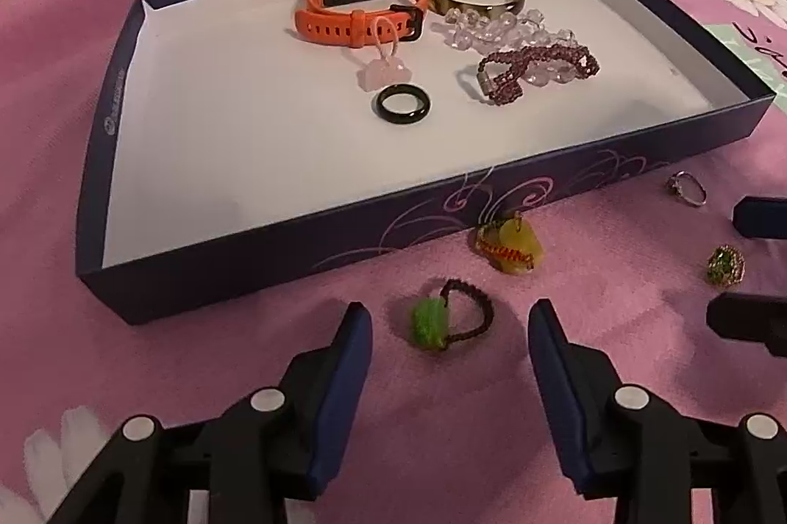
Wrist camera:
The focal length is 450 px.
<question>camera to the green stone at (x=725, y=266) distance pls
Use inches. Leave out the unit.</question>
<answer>5.7</answer>
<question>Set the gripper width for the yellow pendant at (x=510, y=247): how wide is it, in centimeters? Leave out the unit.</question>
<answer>1.9</answer>
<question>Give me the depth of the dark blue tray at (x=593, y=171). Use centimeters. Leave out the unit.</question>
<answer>15.7</answer>
